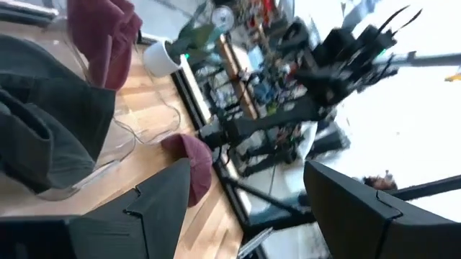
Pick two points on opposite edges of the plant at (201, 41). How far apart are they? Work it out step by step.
True size ~ 10.2 cm
Edge pixels: (183, 26), (212, 51)
Apparent size = sqrt((212 - 183)**2 + (51 - 26)**2) = 38 px
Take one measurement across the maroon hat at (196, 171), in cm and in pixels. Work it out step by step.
True size ~ 16.2 cm
Edge pixels: (180, 134), (205, 192)
Apparent size = sqrt((205 - 180)**2 + (192 - 134)**2) = 63 px
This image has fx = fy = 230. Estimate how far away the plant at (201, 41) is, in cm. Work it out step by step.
Depth = focal length * true size / apparent size = 230 * 10.2 / 38 = 61.7 cm
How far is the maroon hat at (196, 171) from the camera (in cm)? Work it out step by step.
Depth = focal length * true size / apparent size = 230 * 16.2 / 63 = 59.1 cm
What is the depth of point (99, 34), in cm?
33.8
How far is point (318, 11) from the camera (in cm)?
458.0
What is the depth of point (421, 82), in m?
3.717
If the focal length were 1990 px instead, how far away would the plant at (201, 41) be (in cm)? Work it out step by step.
Depth = focal length * true size / apparent size = 1990 * 10.2 / 38 = 534.2 cm
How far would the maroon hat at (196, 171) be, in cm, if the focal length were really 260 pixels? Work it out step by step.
Depth = focal length * true size / apparent size = 260 * 16.2 / 63 = 66.9 cm
